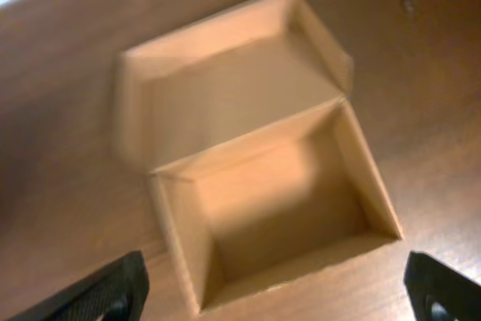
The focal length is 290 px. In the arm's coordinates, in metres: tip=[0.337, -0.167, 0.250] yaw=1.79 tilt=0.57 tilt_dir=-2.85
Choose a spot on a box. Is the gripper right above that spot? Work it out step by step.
Box: at (240, 134)
Spot straight below the gripper: (289, 217)
Error right in the image ≈ -0.043 m
Error up in the image ≈ 0.081 m
Image right, in the arm's axes = (cos(yaw), sin(yaw)) = (cos(1.79), sin(1.79)) = (-0.217, 0.976)
Image up, in the arm's axes = (-sin(yaw), cos(yaw)) = (-0.976, -0.217)
Move = error right × image right + error up × image up = -0.043 × (-0.217, 0.976) + 0.081 × (-0.976, -0.217) = (-0.070, -0.060) m
New position = tip + move = (0.337, -0.167) + (-0.070, -0.060) = (0.267, -0.227) m
Distance to move = √((-0.070)² + (-0.060)²) = 0.092 m
Lined up (within 0.02 m)? 0.092 ≥ 0.02, so no
